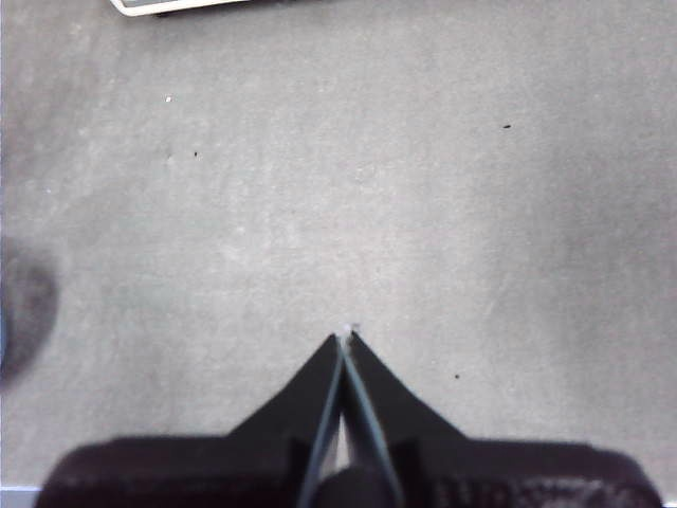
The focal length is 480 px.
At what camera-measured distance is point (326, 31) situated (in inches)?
16.19

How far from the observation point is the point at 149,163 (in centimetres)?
39.8

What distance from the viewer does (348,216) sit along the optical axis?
1.169 feet

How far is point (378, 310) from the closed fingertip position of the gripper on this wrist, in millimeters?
199

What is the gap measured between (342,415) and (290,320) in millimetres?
226

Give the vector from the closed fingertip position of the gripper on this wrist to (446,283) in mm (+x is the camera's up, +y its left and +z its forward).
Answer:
(5, -69, 195)

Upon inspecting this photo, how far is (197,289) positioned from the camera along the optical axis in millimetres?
358

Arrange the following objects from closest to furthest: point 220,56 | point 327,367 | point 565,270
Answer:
1. point 327,367
2. point 565,270
3. point 220,56

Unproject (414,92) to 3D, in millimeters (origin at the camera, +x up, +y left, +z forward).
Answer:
(127, -53, 379)

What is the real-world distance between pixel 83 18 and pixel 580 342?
1.696 ft

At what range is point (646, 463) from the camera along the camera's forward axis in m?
0.28

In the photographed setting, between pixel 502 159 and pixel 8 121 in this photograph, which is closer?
pixel 502 159

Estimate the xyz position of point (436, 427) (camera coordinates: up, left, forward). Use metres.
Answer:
(-0.030, -0.016, 0.083)

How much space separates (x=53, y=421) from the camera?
13.59 inches

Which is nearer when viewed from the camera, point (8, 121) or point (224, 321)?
point (224, 321)

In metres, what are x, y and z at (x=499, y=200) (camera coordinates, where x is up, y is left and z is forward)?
(0.037, -0.109, 0.341)

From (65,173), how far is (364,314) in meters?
0.29

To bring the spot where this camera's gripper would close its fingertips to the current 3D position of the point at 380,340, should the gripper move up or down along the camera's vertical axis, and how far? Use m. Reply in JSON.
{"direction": "down", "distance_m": 0.034}

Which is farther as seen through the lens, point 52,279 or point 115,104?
point 115,104

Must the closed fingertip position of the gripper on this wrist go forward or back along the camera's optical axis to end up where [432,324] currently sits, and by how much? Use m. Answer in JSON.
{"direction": "forward", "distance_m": 0.188}

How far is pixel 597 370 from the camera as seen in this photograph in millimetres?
297

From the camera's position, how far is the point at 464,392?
30.6 centimetres

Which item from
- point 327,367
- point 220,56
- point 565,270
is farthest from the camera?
point 220,56

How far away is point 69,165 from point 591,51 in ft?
1.42

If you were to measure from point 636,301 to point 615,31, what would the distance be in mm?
211

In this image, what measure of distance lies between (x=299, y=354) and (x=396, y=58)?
0.814ft

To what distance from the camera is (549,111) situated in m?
0.35
